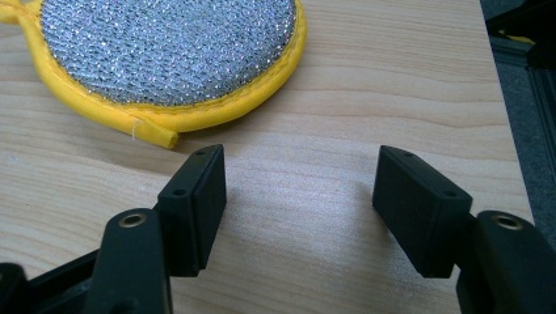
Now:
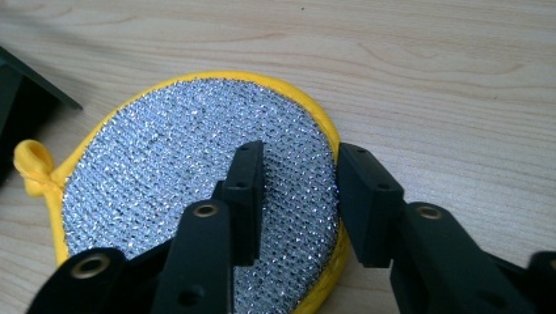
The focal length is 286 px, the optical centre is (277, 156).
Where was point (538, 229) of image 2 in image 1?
[431, 51]
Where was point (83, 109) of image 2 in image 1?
out of view
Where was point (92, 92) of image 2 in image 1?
out of view
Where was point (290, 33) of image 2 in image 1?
out of view
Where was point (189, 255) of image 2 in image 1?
on the gripper
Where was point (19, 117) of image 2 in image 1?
out of view
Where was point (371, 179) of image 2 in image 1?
on the gripper
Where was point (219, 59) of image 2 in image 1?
out of view
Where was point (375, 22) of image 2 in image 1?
out of view
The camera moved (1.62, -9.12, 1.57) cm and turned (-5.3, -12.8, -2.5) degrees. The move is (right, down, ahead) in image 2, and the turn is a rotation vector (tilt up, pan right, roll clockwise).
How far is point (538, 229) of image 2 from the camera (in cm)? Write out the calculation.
Match in image 1: (431, 51)
Lens distortion: small
With the camera's turn undone = (431, 51) rotated by (5.3, 12.8, 2.5) degrees = (543, 8)
Shift in y = 8 - 229 = -221 px
Pixels from centre = 8 - 156 = -148 px
Depth = (focal length * move down - pixels from centre * move ahead) / shift = (286 * (-9.12) - (-148) * 1.57) / (-221) = (-2608.32 - (-232.36)) / (-221) = -2375.96 / (-221) = 10.8 cm
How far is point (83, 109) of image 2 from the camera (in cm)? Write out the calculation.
Match in image 1: out of view, so can't triangulate
Depth by eye: about 17.3 cm
